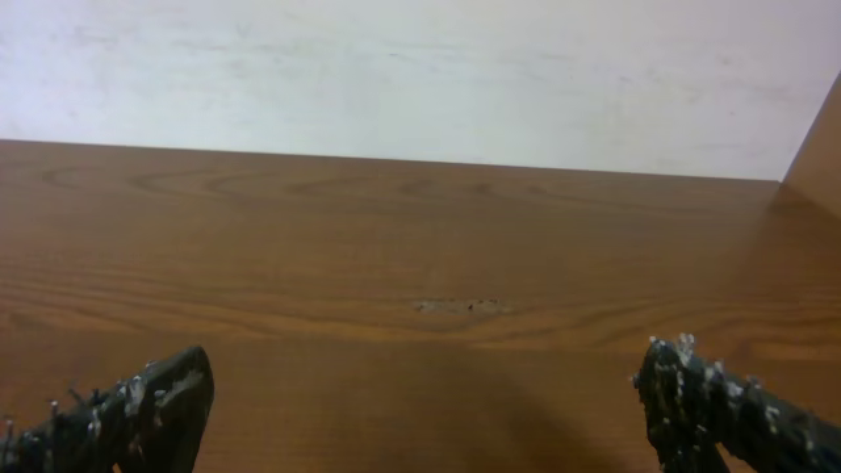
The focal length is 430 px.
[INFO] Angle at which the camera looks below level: 33°
